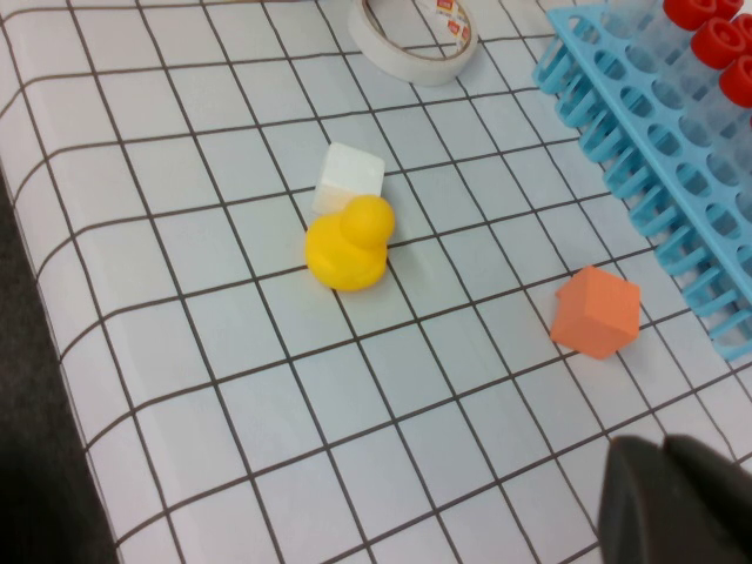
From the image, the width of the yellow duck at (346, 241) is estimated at 1.7 in.
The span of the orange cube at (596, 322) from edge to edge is 1.9 in.
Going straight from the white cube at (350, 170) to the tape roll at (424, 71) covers 4.7 in.
